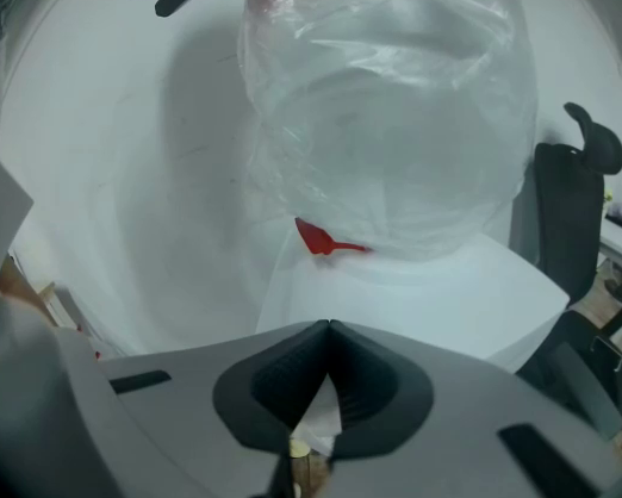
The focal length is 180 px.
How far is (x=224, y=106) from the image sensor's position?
0.797 feet

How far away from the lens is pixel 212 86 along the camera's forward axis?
224mm

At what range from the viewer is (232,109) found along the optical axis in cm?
24.6

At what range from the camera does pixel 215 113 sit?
24.8cm

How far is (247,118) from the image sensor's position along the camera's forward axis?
25.5 centimetres

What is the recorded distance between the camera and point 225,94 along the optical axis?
0.765ft

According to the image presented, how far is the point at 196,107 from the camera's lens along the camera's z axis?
0.789 ft

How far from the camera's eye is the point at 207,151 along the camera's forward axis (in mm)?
277

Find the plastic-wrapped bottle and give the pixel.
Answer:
(392, 91)

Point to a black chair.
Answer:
(571,222)
